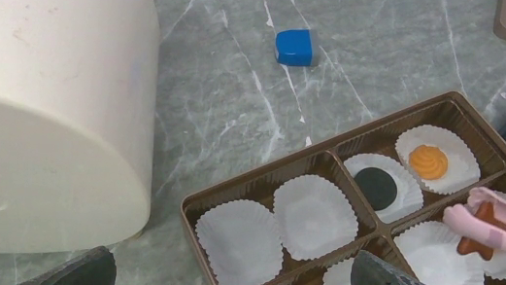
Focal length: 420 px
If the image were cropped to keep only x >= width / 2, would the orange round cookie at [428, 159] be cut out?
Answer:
no
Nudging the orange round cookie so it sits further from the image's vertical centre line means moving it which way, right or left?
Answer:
right
